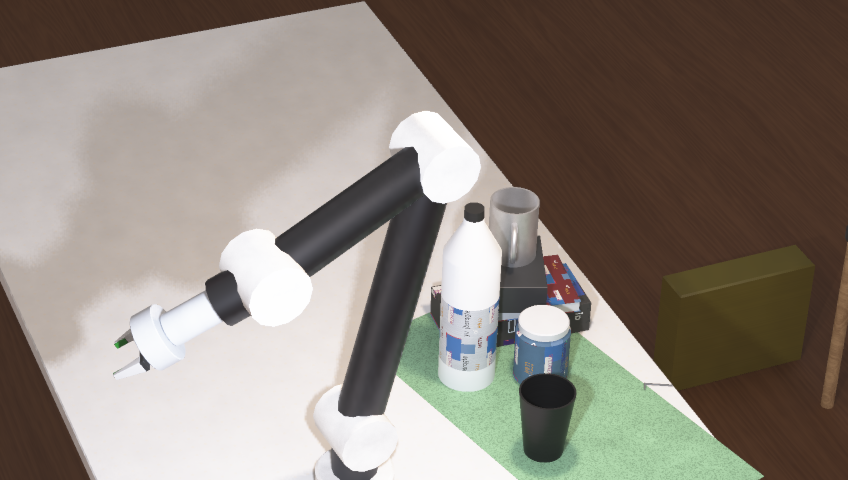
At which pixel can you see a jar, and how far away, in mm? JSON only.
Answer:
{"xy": [541, 342], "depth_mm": 3424}

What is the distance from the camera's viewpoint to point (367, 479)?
3.248 m

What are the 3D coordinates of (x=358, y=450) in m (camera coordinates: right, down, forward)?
(-0.092, 0.295, 3.186)

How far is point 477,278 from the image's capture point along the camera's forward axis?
335.1cm

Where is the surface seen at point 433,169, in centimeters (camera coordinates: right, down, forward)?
(1.2, -9.2, 297.1)

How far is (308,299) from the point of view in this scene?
2892mm

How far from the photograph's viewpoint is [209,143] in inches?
158.37

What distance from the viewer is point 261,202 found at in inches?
152.62

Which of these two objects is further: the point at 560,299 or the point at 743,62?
the point at 743,62

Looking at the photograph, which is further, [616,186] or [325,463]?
[616,186]

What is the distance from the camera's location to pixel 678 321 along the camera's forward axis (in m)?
4.815

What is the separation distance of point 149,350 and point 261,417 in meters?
0.539

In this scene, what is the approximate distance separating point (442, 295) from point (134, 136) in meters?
0.871

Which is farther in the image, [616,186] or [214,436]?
[616,186]

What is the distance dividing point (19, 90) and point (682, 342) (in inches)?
61.14

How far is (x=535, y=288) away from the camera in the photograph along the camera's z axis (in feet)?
11.443

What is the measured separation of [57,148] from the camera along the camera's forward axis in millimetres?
3996

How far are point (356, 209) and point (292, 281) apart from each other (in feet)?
0.456

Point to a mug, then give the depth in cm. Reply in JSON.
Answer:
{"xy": [515, 224], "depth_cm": 347.1}
